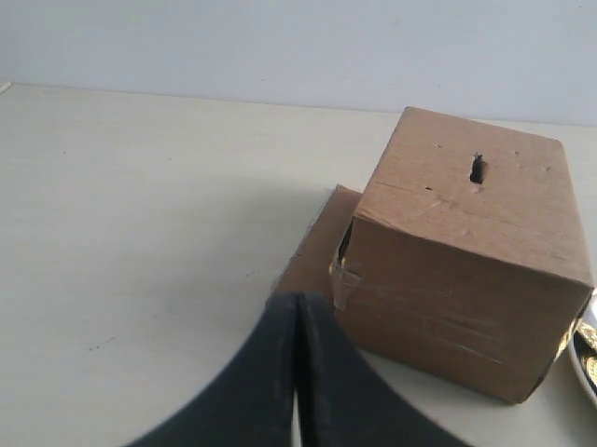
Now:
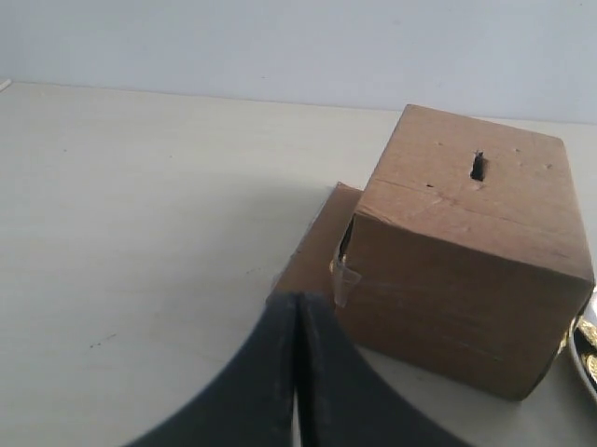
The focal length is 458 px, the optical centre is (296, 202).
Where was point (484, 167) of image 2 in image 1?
[483, 169]
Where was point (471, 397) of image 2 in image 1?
[470, 400]
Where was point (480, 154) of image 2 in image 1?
[479, 156]
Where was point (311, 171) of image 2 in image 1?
[310, 174]
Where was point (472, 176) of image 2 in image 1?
[471, 179]
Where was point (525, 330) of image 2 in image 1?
[524, 333]
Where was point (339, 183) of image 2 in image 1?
[338, 186]
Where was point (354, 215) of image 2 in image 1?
[353, 218]
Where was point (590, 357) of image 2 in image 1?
[590, 359]
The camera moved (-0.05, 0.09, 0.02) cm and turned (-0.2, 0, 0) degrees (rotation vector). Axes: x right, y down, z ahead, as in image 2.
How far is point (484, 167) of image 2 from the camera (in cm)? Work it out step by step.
In image 1: (483, 169)
Lens distortion: small
With the camera's turn undone = (483, 169) rotated by (0.2, 0, 0) degrees = (483, 167)
Shift in x = 483 - 484 = -1 px, too small to triangulate
Estimated depth ≈ 33.3 cm
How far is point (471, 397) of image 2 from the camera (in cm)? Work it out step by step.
In image 1: (470, 400)
Lens distortion: small
With the camera's turn undone = (470, 400) rotated by (0.2, 0, 0) degrees = (470, 398)
Shift in x = 470 - 471 = -1 px, too small to triangulate
Estimated depth ≈ 29.7 cm
